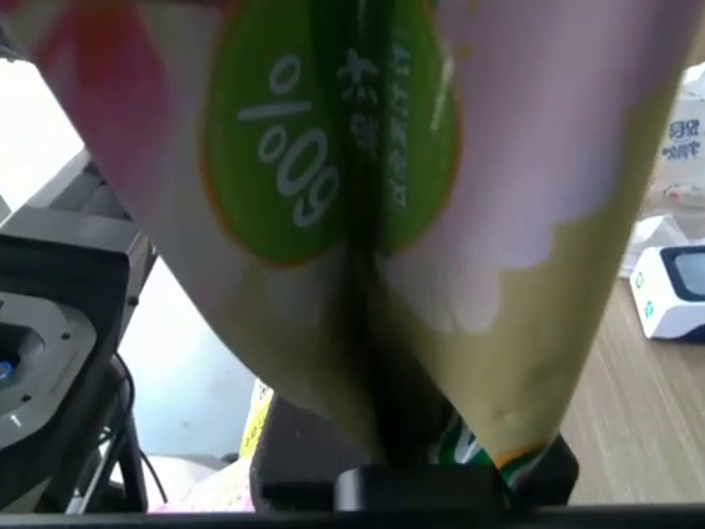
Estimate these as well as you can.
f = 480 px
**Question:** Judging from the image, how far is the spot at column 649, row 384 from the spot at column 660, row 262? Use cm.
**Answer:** 13.1cm

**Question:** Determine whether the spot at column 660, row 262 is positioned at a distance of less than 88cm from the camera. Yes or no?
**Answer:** yes

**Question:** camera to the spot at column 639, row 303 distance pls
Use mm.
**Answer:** 534mm

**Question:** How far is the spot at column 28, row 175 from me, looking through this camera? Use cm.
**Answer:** 173.1cm

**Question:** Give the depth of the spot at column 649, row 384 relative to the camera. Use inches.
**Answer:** 18.6in

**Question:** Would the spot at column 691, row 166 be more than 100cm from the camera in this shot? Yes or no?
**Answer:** no

